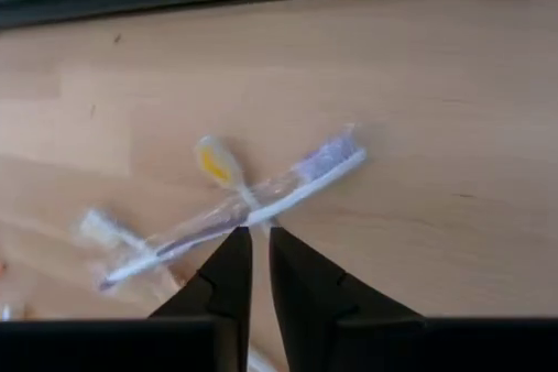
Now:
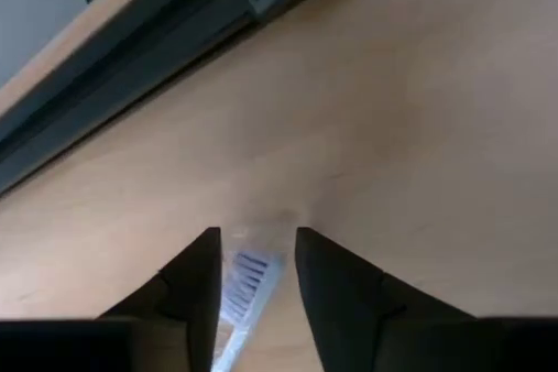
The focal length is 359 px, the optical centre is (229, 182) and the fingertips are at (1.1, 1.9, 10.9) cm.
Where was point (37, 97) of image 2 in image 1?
out of view
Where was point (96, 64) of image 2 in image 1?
out of view
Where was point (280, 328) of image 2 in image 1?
[350, 197]
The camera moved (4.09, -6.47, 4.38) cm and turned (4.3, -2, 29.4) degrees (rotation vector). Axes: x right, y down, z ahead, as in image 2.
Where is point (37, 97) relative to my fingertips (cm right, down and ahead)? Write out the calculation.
Match in image 1: out of view, so can't triangulate
Estimated depth ≈ 12.5 cm
Right of the camera = (x - centre x) * depth / focal length = (37 - 229) * 12.5 / 359 = -6.7 cm
Down from the camera = (y - centre y) * depth / focal length = (97 - 182) * 12.5 / 359 = -3.0 cm
From the fingertips = (right, down, depth) - fingertips = (-6.7, -3.0, 12.5) - (1.1, 1.9, 10.9) = (-7.8, -4.9, 1.6) cm
Between the fingers? no
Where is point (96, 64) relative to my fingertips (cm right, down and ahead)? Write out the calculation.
Match in image 1: out of view, so can't triangulate
Estimated depth ≈ 11.2 cm
Right of the camera = (x - centre x) * depth / focal length = (96 - 229) * 11.2 / 359 = -4.1 cm
Down from the camera = (y - centre y) * depth / focal length = (64 - 182) * 11.2 / 359 = -3.7 cm
From the fingertips = (right, down, depth) - fingertips = (-4.1, -3.7, 11.2) - (1.1, 1.9, 10.9) = (-5.2, -5.6, 0.3) cm
Between the fingers? no
